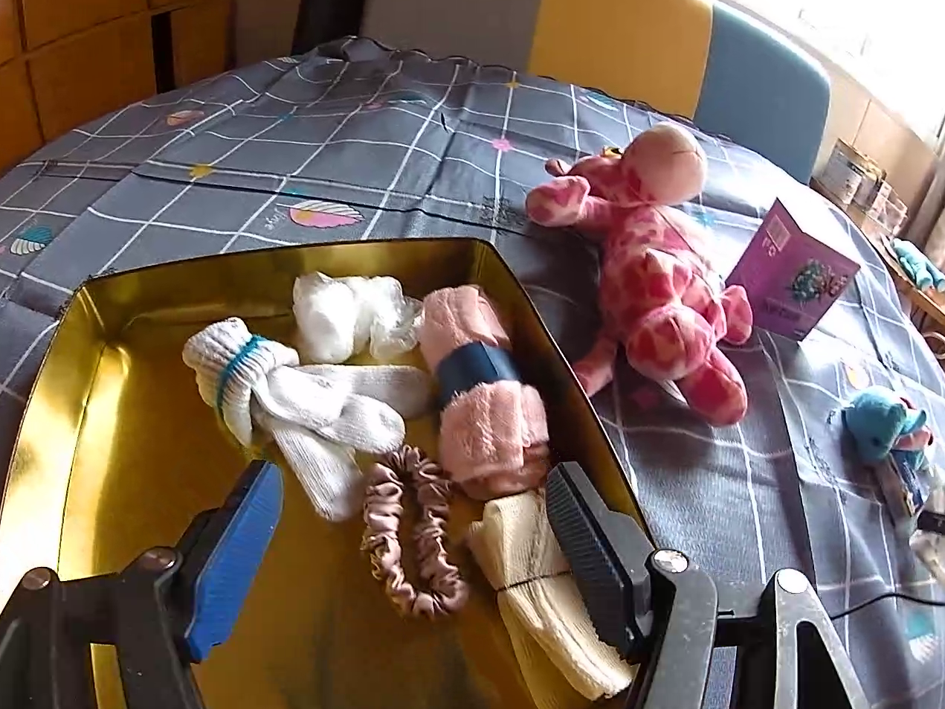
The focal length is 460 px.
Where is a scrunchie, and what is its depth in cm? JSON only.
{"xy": [413, 540], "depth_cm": 19.3}
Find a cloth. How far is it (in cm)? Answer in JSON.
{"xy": [343, 146], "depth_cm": 48.8}
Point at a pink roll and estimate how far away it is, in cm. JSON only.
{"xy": [484, 391], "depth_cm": 21.7}
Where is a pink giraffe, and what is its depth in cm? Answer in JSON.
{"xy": [655, 280], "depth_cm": 24.8}
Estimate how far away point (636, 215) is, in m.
0.307
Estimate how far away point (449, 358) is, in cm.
24.4
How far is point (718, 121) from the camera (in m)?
0.748
